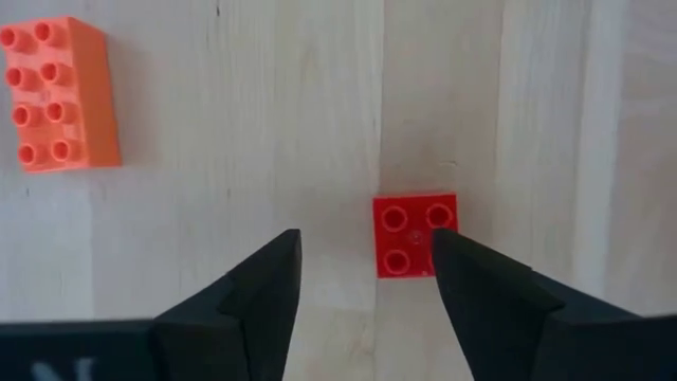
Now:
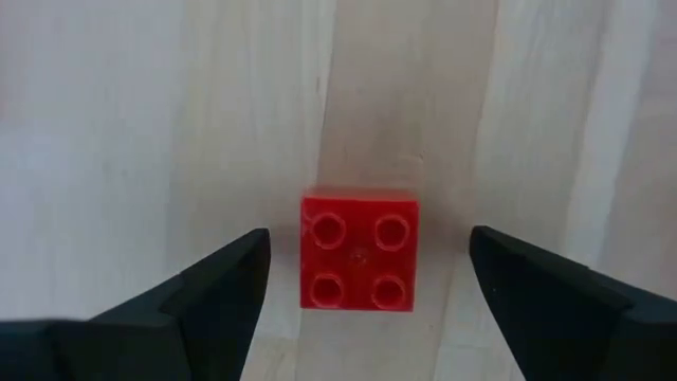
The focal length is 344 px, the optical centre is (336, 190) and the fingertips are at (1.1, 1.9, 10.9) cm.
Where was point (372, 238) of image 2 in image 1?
[425, 222]
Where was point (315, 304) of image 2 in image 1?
[389, 273]
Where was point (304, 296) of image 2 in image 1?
[379, 268]
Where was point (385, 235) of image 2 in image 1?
[434, 219]
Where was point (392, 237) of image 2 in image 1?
[440, 220]
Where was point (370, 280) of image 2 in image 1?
[427, 253]
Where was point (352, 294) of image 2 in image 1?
[415, 264]
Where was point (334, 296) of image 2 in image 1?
[402, 266]
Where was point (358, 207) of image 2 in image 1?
[413, 201]
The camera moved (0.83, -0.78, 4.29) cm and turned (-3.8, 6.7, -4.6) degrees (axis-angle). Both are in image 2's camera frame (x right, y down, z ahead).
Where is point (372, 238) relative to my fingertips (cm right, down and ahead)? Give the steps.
In image 1: (425, 222)
Lens distortion: small
Corrected for the turn = (425, 222) rotated by (3.8, -6.7, 4.6) degrees = (381, 204)
Shift in y = 204 - 238 = -34 px
Pixels from centre = 204 - 190 = 14 px
Depth = (focal length · move down - pixels from centre · move ahead) / shift = (344 · (-0.78) - 14 · 4.29) / (-34) = (-268.32 - 60.06) / (-34) = -328.38 / (-34) = 9.7 cm
Right of the camera = (x - centre x) · depth / focal length = (372 - 336) · 9.7 / 344 = 1.0 cm
Down from the camera = (y - centre y) · depth / focal length = (238 - 190) · 9.7 / 344 = 1.4 cm
Offset = (right, down, depth) - fingertips = (1.0, 1.4, 9.7) - (1.1, 1.9, 10.9) = (-0.1, -0.5, -1.2) cm
Would the fingertips close on that exact spot? yes
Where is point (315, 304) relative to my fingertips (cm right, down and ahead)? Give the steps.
In image 1: (389, 273)
Lens distortion: small
Corrected for the turn = (389, 273) rotated by (3.8, -6.7, 4.6) degrees = (342, 251)
Shift in y = 251 - 304 = -53 px
Pixels from centre = 251 - 190 = 61 px
Depth = (focal length · move down - pixels from centre · move ahead) / shift = (344 · (-0.78) - 61 · 4.29) / (-53) = (-268.32 - 261.69) / (-53) = -530.01 / (-53) = 10.0 cm
Right of the camera = (x - centre x) · depth / focal length = (315 - 336) · 10.0 / 344 = -0.6 cm
Down from the camera = (y - centre y) · depth / focal length = (304 - 190) · 10.0 / 344 = 3.3 cm
Offset = (right, down, depth) - fingertips = (-0.6, 3.3, 10.0) - (1.1, 1.9, 10.9) = (-1.7, 1.4, -0.9) cm
Would the fingertips close on that exact spot? maybe
